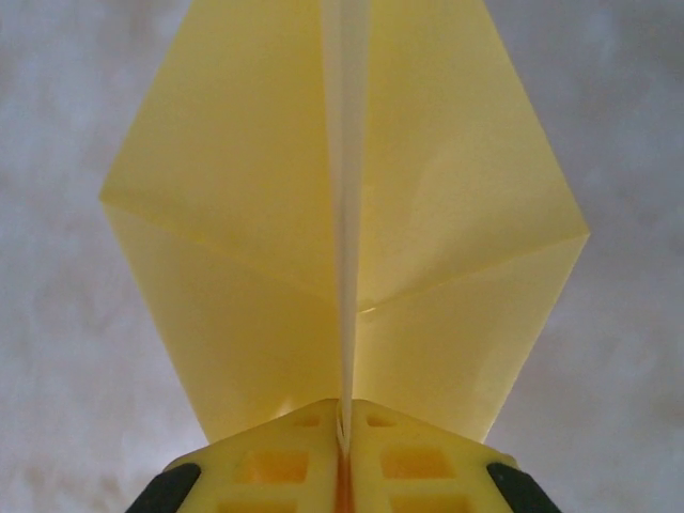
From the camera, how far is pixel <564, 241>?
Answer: 0.153 m
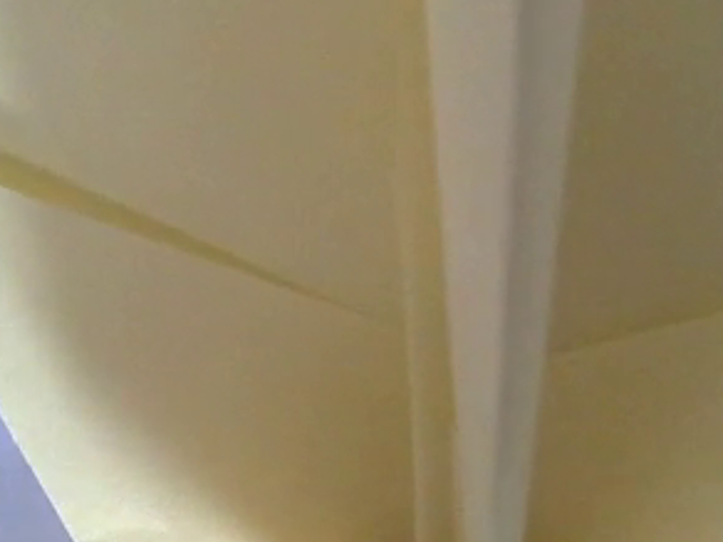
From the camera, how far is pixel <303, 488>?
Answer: 0.092 m
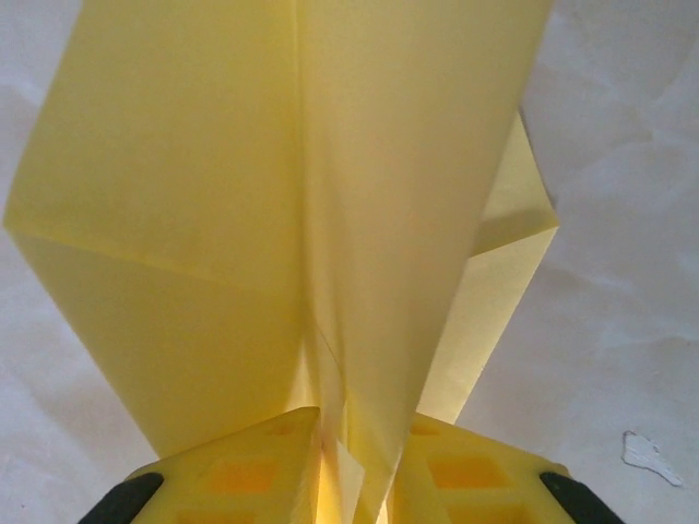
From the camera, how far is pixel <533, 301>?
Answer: 0.089 m
